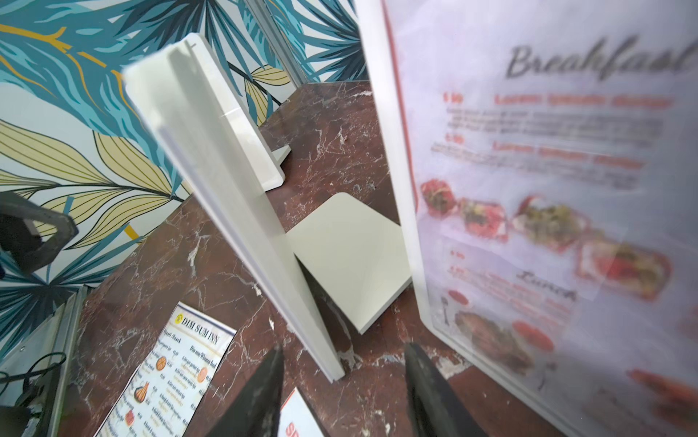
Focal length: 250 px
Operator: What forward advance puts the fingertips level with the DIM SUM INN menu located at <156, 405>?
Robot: 0.093 meters.
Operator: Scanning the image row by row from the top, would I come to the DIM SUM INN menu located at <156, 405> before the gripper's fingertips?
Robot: No.
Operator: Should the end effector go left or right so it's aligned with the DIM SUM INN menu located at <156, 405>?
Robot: Left.
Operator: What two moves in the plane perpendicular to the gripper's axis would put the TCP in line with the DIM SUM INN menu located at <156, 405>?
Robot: 0.211 meters to the left / 0.214 meters down.
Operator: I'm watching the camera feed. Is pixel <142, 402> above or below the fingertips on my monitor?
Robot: Below.
